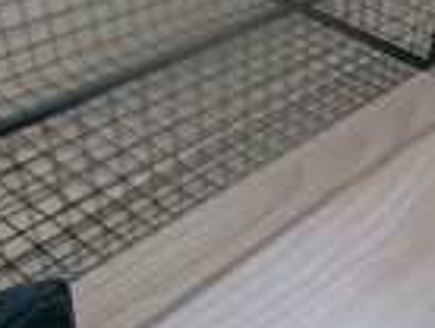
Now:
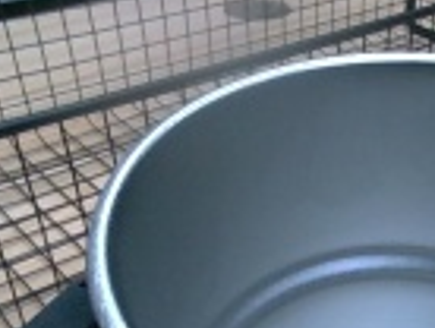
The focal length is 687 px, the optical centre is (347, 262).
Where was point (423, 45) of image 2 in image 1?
[280, 14]
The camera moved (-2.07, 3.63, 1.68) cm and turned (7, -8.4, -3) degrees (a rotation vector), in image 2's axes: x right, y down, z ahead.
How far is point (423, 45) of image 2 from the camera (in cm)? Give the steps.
Same point in image 1: (280, 14)
Lens distortion: small
With the camera's turn undone = (280, 14) rotated by (-7, 8.4, 3) degrees = (392, 105)
Parallax in y = 105 − 45 = 60 px
Pixels from centre = 105 − 262 = -157 px
Depth = (focal length × move down − pixels from centre × move ahead) ÷ parallax = (687 × 3.63 − (-157) × 1.68) ÷ 60 = (2493.81 − (-263.76)) ÷ 60 = 2757.57 ÷ 60 = 46.0 cm
